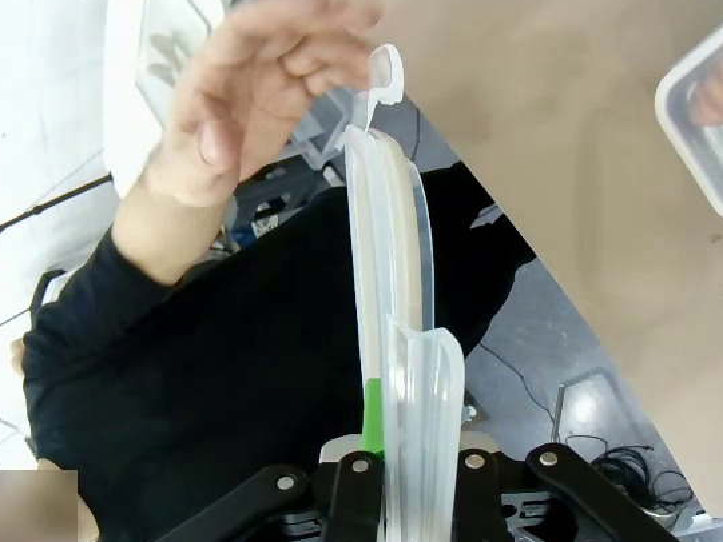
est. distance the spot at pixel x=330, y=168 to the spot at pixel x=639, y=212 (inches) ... 73
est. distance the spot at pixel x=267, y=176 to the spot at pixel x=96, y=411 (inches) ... 73
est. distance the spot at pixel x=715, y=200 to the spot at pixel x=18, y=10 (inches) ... 84
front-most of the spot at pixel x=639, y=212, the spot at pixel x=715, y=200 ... spot at pixel x=715, y=200
